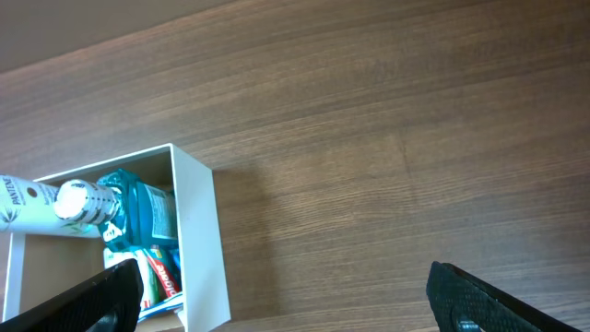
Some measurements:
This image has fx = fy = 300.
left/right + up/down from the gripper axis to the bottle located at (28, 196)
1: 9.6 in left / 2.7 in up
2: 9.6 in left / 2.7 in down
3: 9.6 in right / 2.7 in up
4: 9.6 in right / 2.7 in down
2
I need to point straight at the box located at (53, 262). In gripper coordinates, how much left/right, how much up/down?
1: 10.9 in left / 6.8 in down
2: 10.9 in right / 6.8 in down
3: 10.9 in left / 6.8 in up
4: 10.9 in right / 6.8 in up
1
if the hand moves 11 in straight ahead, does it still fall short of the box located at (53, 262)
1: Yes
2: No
2
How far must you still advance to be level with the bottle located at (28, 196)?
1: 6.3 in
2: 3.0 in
1
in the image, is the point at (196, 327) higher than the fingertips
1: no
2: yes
1
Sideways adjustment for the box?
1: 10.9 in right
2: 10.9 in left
2
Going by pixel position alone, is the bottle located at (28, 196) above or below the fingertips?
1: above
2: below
1
